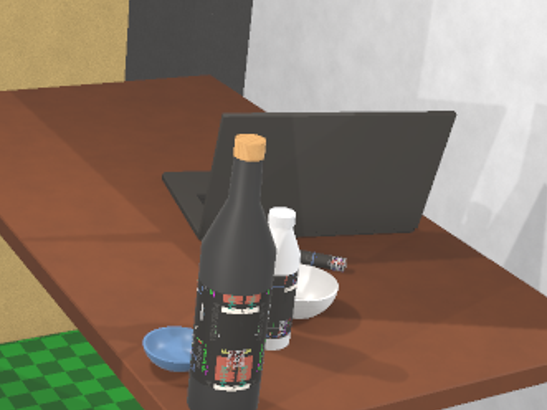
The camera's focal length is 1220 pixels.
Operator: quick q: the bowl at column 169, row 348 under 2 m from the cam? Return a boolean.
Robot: True
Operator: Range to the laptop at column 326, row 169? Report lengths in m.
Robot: 1.63 m, roughly.
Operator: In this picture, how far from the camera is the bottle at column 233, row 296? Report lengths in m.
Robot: It's roughly 1.20 m from the lens.
